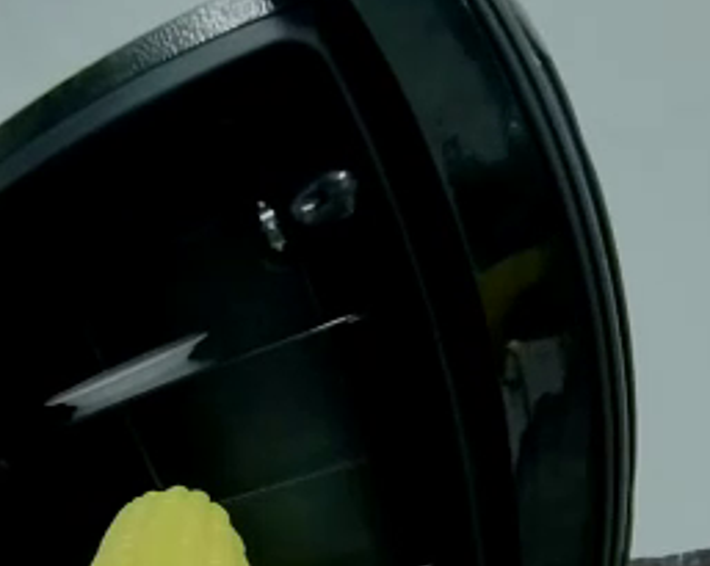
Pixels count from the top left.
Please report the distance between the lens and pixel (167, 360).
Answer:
341mm.
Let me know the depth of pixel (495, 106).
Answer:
160mm.
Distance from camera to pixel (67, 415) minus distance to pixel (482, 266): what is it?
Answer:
130mm.
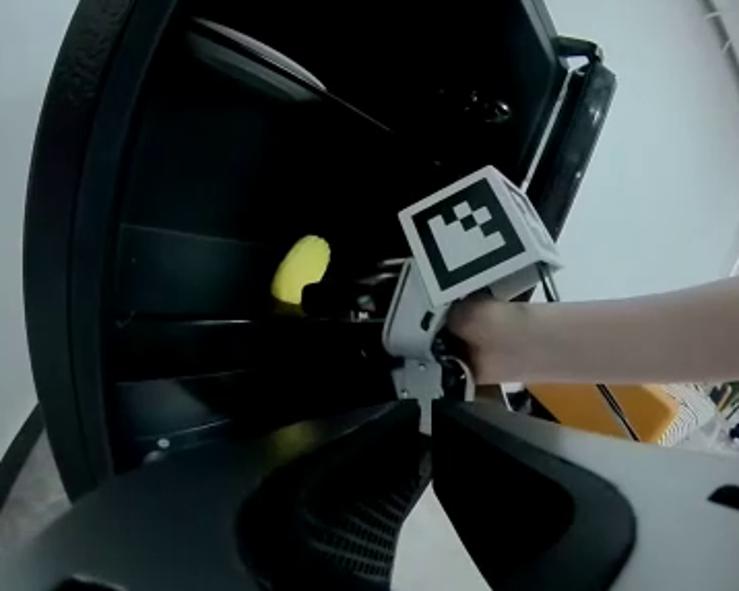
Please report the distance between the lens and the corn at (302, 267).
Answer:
367mm.
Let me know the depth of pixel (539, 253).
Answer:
144mm.
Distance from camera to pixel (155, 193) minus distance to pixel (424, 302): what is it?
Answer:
184mm.
